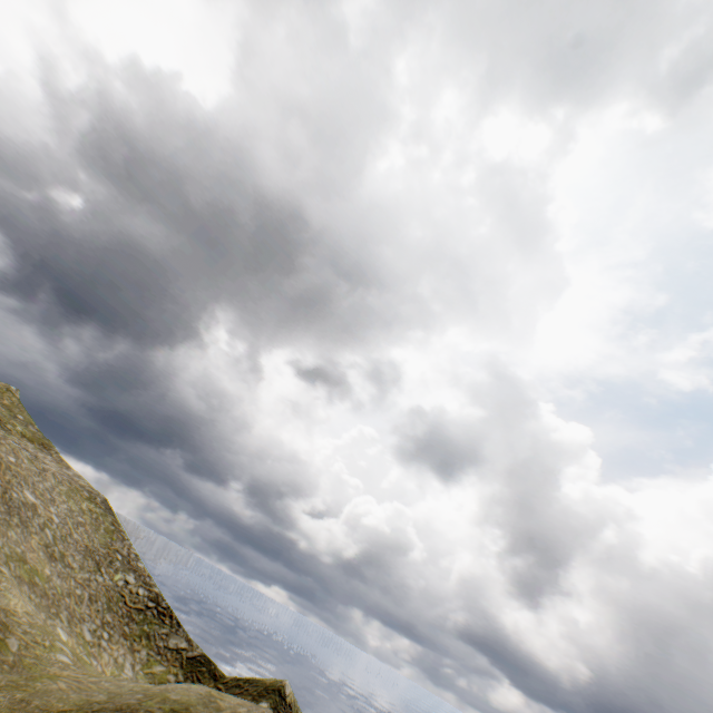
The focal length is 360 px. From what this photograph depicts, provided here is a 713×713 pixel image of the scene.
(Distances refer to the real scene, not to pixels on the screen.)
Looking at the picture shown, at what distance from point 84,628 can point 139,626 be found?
6524 millimetres

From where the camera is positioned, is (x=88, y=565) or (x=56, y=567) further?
(x=88, y=565)

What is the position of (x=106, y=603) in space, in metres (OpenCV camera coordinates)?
(-22.08, 21.78, 31.47)

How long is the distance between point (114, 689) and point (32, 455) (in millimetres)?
37212

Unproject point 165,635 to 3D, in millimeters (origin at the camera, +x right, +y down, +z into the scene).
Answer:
(-17904, 26151, 33406)

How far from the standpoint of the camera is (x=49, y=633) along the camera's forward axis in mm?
18922

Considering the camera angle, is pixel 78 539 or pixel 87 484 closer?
pixel 78 539

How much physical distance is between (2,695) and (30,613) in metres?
8.28

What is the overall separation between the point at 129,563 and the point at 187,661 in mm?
11939

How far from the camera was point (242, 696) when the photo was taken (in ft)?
97.9

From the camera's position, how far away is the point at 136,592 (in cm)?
3538

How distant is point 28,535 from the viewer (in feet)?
88.5

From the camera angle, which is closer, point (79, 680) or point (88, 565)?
point (79, 680)

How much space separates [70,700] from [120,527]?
112 ft

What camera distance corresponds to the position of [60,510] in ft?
112

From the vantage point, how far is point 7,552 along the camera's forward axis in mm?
23078

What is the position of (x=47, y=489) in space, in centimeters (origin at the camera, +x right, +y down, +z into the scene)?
(-2970, 1279, 3425)

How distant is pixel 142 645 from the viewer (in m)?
31.3

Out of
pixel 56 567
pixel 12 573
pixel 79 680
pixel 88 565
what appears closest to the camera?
pixel 79 680

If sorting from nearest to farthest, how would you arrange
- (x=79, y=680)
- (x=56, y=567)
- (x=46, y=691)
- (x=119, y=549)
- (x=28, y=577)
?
(x=46, y=691)
(x=79, y=680)
(x=28, y=577)
(x=56, y=567)
(x=119, y=549)

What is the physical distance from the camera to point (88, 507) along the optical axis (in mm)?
40156

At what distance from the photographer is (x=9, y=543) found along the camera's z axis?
79.5 ft

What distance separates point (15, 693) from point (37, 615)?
11.2m
